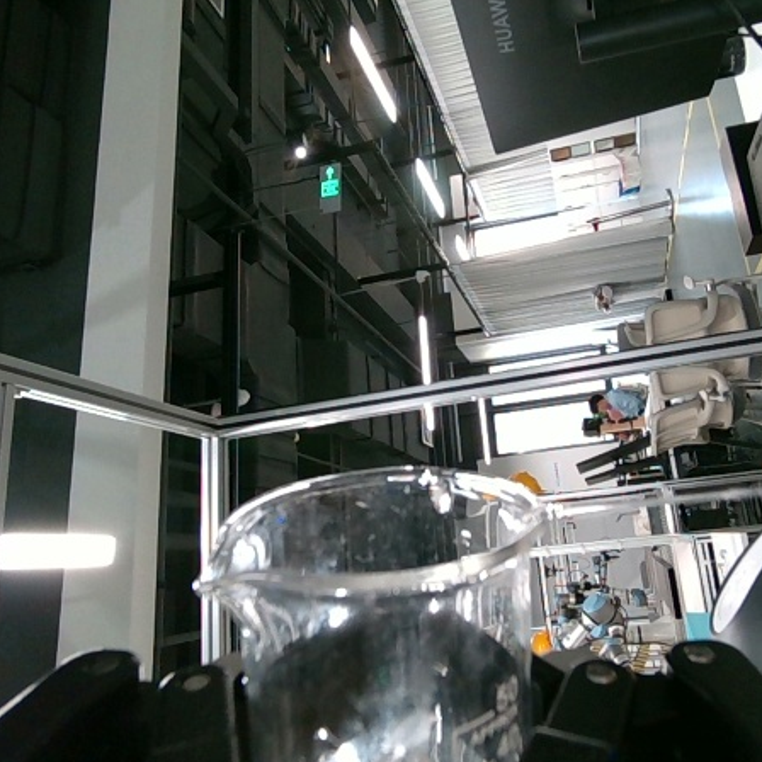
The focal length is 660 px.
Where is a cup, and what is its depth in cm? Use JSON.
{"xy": [375, 587], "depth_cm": 9.3}
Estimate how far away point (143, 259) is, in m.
2.71
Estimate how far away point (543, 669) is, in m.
0.12
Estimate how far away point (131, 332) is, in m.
2.62
